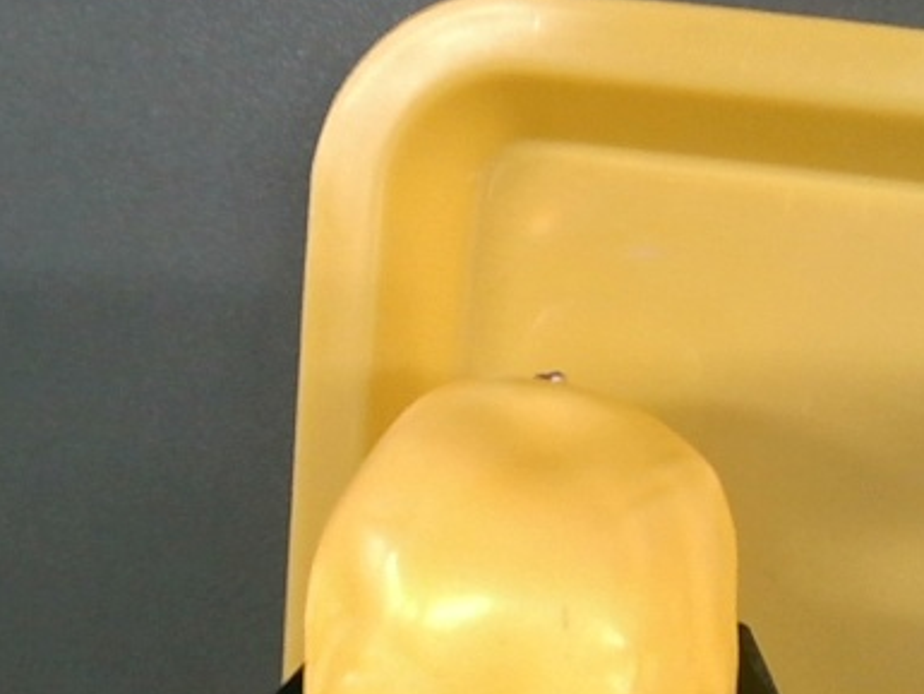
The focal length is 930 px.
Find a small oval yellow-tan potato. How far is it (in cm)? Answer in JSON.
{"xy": [519, 685], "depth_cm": 11.6}
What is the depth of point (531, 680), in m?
0.116
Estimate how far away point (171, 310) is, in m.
0.204
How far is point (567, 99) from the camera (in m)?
0.173
